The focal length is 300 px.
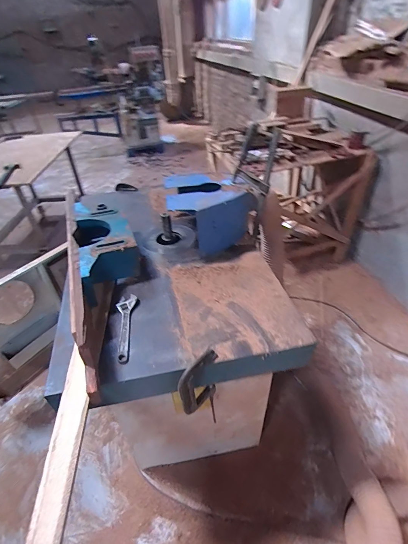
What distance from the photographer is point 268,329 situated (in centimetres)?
78.9

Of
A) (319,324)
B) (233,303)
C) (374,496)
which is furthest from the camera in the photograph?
(319,324)

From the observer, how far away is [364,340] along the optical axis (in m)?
1.70

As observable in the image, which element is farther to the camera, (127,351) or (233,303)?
(233,303)

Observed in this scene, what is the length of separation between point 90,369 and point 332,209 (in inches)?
79.59

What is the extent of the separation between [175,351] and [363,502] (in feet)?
2.79

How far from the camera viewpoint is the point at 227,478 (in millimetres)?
1194

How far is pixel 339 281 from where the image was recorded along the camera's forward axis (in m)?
2.09

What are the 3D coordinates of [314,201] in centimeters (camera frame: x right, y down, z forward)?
(87.4, -55.1, 253.5)

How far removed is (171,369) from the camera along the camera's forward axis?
713 mm

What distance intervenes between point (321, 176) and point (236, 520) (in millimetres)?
2291

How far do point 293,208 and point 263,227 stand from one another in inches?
60.36

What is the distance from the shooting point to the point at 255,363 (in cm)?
74.6

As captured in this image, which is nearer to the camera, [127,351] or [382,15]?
[127,351]

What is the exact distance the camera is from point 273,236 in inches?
56.24

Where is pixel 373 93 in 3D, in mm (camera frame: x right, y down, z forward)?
(955, -1000, 1867)

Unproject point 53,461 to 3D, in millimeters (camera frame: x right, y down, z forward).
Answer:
(-286, 361, 537)

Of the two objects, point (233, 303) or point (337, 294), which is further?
point (337, 294)

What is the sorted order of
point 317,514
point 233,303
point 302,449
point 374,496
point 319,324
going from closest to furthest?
point 233,303
point 374,496
point 317,514
point 302,449
point 319,324

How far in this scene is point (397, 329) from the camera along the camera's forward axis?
1718 millimetres

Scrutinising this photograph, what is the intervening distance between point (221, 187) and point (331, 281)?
4.402 feet

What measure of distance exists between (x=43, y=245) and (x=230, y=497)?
2102mm

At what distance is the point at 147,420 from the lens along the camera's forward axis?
0.98 metres
